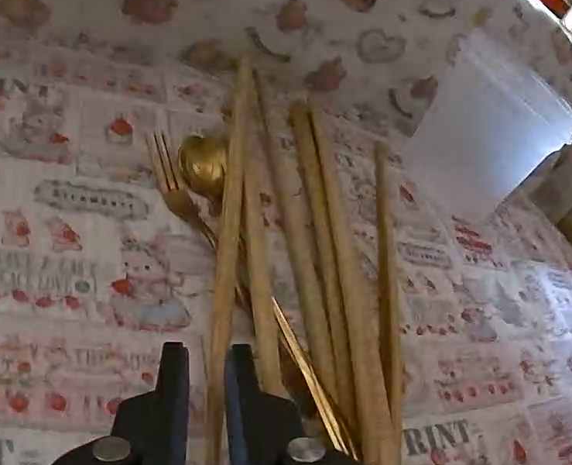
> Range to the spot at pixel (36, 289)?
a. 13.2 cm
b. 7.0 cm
a
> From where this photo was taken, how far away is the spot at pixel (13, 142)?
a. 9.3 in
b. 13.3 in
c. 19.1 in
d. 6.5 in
d
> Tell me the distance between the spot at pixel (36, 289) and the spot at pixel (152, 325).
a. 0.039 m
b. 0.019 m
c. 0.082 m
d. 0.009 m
a
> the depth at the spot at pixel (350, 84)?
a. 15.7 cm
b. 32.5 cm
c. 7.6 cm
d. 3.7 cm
b
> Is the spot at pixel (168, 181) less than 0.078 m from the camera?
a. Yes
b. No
b
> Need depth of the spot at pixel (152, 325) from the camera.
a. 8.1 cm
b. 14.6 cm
b
